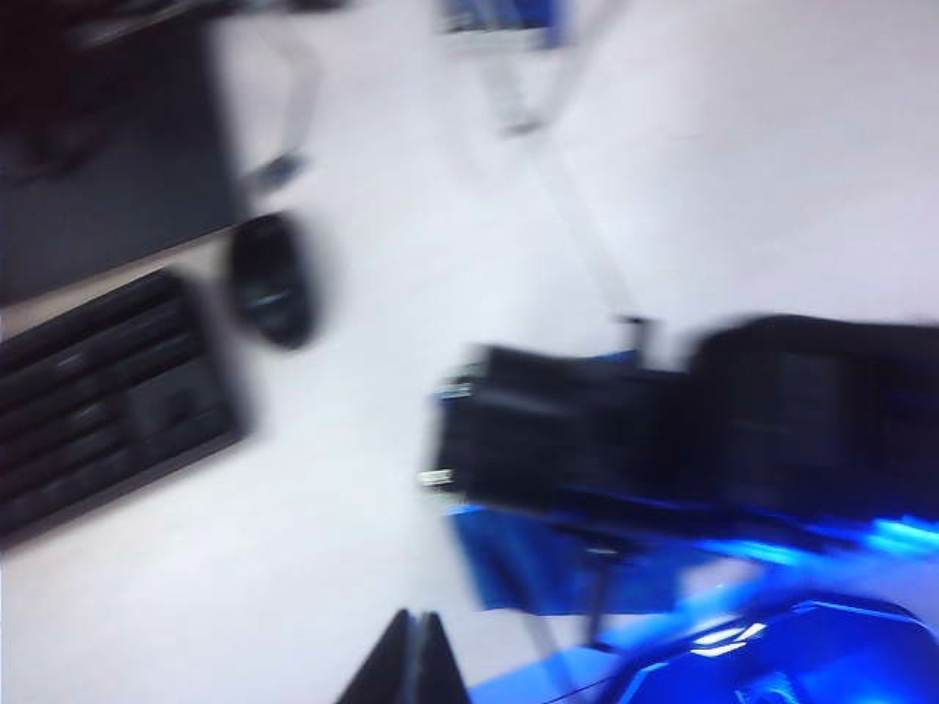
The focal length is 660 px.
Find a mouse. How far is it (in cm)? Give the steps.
Position in the image: (275, 277)
Opposite edges: (229, 297), (311, 272)
Apparent size = sqrt((311 - 229)**2 + (297 - 272)**2) = 86 px
Actual size ~ 5.9 cm
Distance = focal length * actual size / apparent size = 660 * 5.9 / 86 = 45.3 cm
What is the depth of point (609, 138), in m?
0.511
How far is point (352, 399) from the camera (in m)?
0.475
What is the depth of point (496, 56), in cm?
54.5
